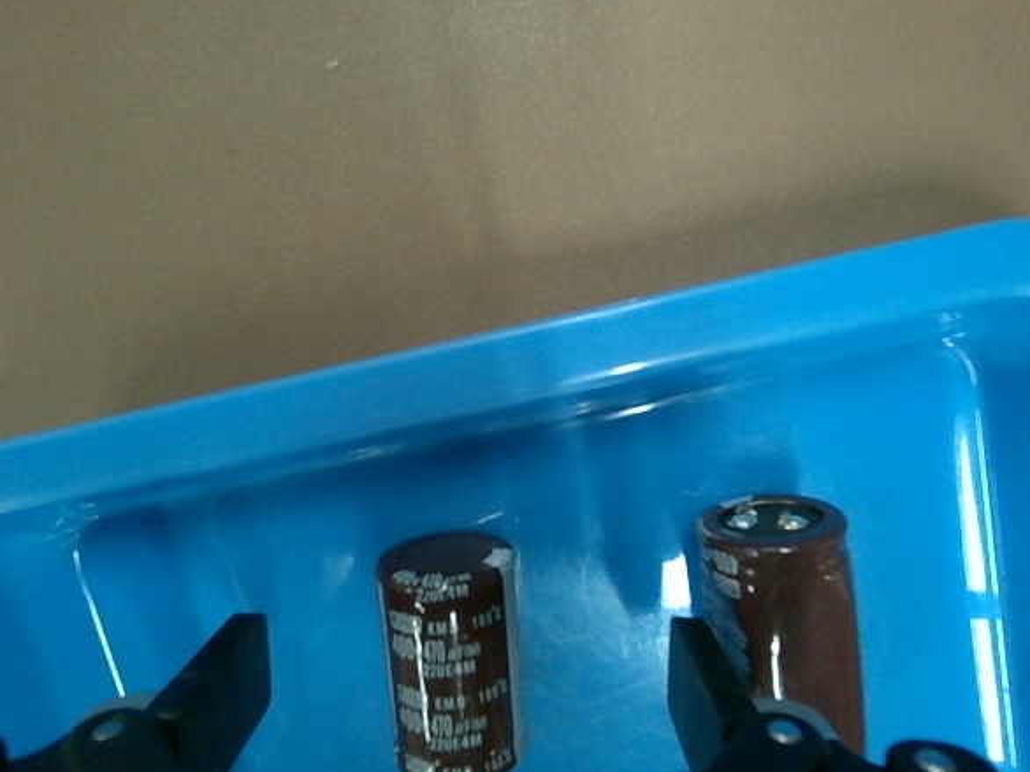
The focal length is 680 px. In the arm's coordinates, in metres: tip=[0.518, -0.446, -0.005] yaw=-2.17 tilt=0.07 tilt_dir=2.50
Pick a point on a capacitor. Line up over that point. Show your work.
Capacitor: at (450, 655)
Where the gripper would land: (469, 653)
Offset right in the image ≈ -0.002 m
Offset up in the image ≈ 0.015 m
Image right, in the arm's axes = (cos(yaw), sin(yaw)) = (cos(-2.17), sin(-2.17)) = (-0.564, -0.826)
Image up, in the arm's axes = (-sin(yaw), cos(yaw)) = (0.826, -0.564)
Move = offset right × image right + offset up × image up = -0.002 × (-0.564, -0.826) + 0.015 × (0.826, -0.564) = (0.014, -0.007) m
Target = tip + move = (0.518, -0.446) + (0.014, -0.007) = (0.532, -0.453) m
Distance to move = √(0.014² + (-0.007)²) = 0.016 m
Lined up already (within 0.02 m)? 0.016 < 0.02, so yes
